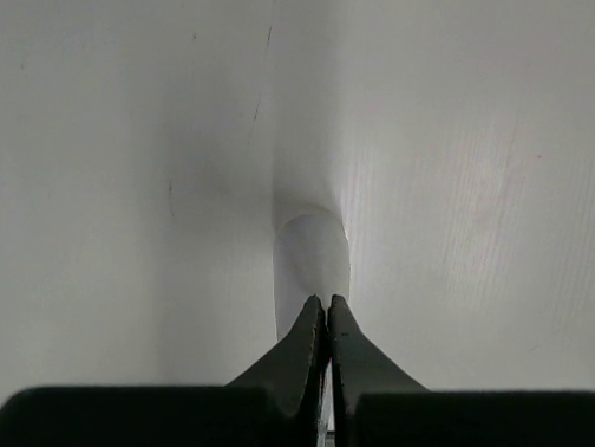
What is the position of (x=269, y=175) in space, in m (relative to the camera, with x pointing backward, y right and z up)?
(-0.321, -0.018, 0.032)

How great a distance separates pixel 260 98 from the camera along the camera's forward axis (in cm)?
30.6

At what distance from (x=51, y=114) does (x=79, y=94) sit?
0.94 inches

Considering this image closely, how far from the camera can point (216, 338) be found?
0.360 metres

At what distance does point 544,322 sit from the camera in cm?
34.7

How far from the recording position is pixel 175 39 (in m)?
0.298

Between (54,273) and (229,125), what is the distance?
0.559ft

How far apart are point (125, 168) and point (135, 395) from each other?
31.0cm

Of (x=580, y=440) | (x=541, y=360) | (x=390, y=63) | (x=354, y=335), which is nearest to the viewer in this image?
(x=580, y=440)

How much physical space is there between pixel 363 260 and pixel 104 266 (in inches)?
7.43

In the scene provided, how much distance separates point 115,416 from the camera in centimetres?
3.3

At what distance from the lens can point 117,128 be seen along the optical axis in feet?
1.033

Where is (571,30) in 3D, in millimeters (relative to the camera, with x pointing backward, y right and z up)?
(-286, 175, 123)

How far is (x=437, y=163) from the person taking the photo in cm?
31.4

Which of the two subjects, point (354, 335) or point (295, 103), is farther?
point (295, 103)

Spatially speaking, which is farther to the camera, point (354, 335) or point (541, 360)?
point (541, 360)

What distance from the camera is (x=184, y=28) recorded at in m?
0.296

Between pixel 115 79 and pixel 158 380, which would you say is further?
pixel 158 380

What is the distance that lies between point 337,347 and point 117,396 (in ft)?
0.221

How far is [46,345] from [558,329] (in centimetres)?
40.4

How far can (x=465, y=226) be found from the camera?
1.069 feet

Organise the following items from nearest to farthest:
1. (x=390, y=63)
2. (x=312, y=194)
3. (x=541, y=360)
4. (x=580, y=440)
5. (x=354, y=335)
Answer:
(x=580, y=440) → (x=354, y=335) → (x=390, y=63) → (x=312, y=194) → (x=541, y=360)

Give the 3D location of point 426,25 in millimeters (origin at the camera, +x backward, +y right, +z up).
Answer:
(-289, 81, 124)
